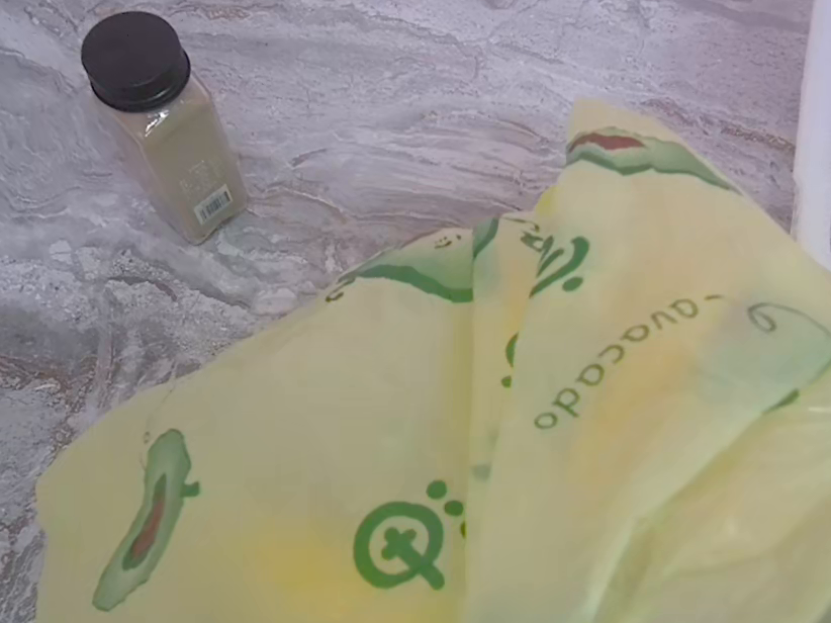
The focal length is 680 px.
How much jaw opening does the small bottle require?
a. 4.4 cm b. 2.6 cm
a
